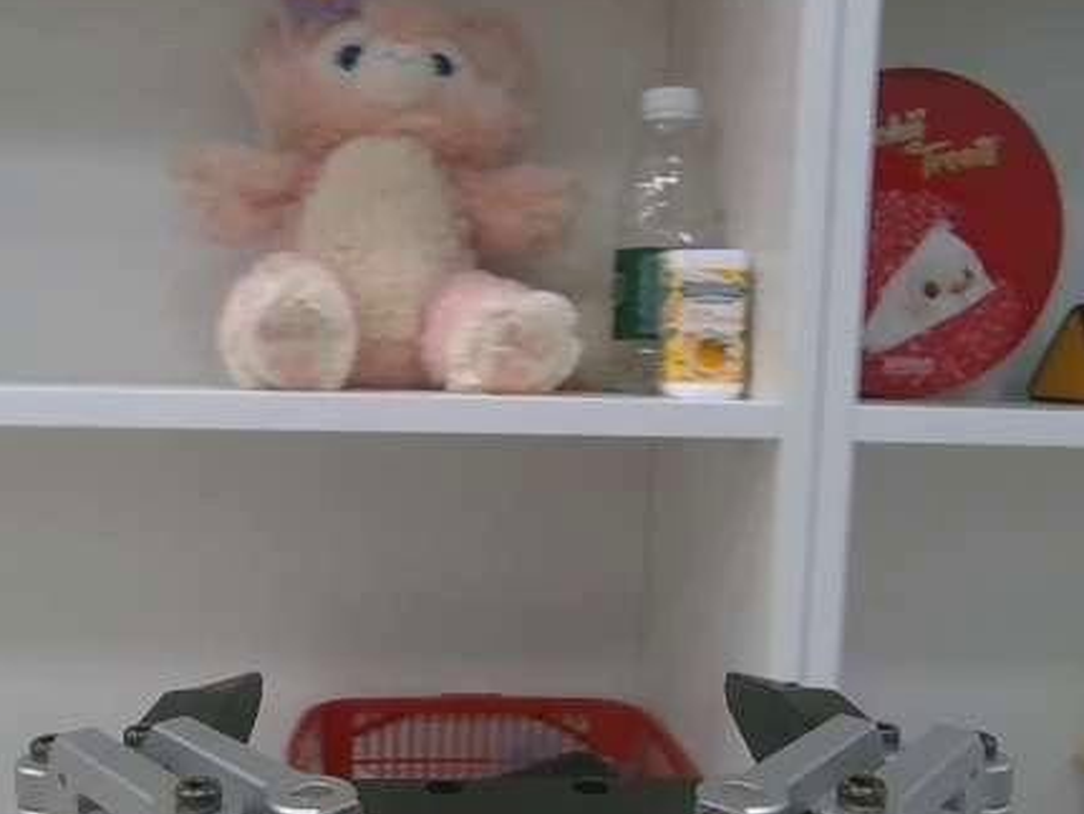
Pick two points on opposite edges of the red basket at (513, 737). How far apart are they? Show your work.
Real size ≈ 25.4 cm
Edge pixels: (293, 737), (671, 737)
Size in the image = 671 − 293 = 378 px
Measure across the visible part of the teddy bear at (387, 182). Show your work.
Real size ≈ 23.4 cm
Edge pixels: (187, 182), (576, 182)
Size in the image = 576 − 187 = 389 px
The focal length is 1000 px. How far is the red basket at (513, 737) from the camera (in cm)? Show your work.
Distance = focal length × real size / size in the image = 1000 × 25.4 / 378 = 67.2 cm
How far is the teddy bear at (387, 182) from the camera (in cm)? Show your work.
Distance = focal length × real size / size in the image = 1000 × 23.4 / 389 = 60.2 cm
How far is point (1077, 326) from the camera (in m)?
0.66
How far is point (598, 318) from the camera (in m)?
0.68
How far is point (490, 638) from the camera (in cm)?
74.1
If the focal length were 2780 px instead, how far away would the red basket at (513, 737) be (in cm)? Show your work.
Distance = focal length × real size / size in the image = 2780 × 25.4 / 378 = 186.8 cm
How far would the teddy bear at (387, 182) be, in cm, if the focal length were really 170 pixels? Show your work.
Distance = focal length × real size / size in the image = 170 × 23.4 / 389 = 10.2 cm
